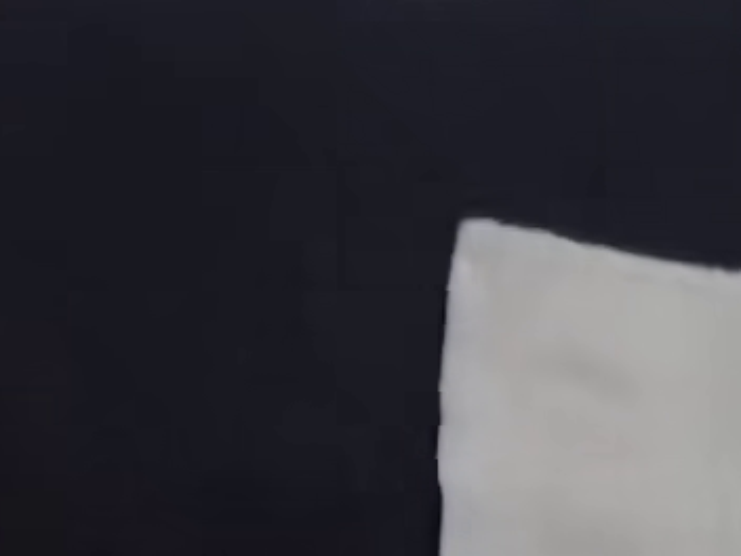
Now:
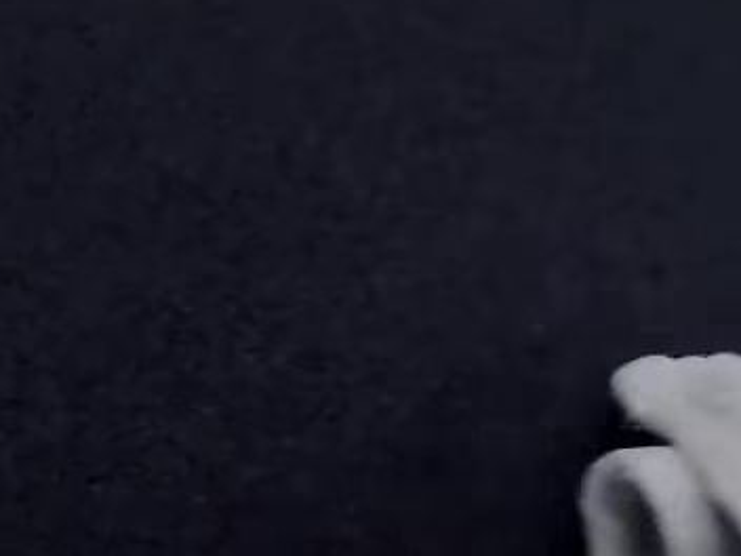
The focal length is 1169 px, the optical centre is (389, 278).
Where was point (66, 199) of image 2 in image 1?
[147, 488]
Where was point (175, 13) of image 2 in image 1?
[255, 335]
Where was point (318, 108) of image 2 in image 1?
[359, 434]
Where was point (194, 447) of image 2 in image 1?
out of view
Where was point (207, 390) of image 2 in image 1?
out of view
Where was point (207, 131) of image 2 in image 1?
[266, 445]
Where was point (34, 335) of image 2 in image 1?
out of view
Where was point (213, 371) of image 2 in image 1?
out of view
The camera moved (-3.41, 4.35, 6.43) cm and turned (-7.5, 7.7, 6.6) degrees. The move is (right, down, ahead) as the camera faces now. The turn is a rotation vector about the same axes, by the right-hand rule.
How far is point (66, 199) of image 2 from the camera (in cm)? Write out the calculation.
Same point in image 1: (147, 488)
Lens distortion: too large to triangulate
Estimated depth ~ 23.5 cm
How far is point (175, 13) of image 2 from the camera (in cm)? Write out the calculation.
Same point in image 1: (255, 335)
Lens distortion: too large to triangulate
Estimated depth ~ 26.9 cm
